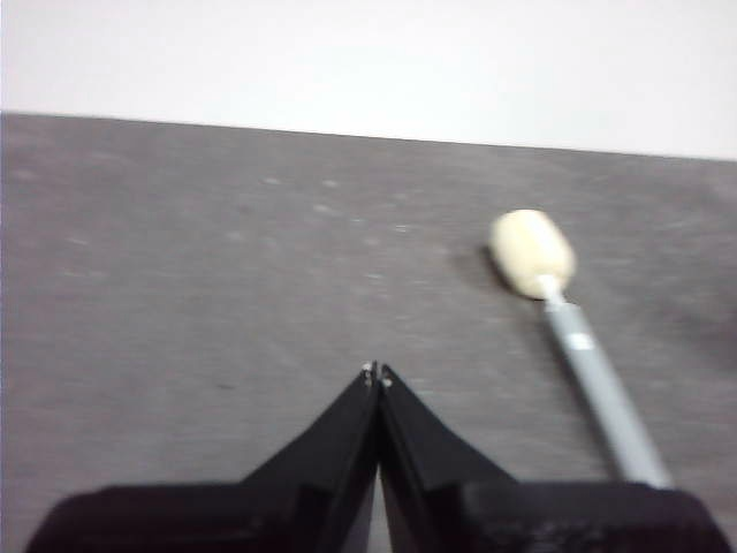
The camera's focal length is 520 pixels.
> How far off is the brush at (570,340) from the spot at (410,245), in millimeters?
176 mm or so.
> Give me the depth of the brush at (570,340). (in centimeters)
36.1 cm, roughly.
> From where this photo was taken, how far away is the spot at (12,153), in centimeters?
Close to 54.3 cm.
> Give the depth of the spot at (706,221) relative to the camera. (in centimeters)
The depth is 64.5 cm.
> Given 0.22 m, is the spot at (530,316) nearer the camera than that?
Nope
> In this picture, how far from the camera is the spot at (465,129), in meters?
Roughly 0.785 m.
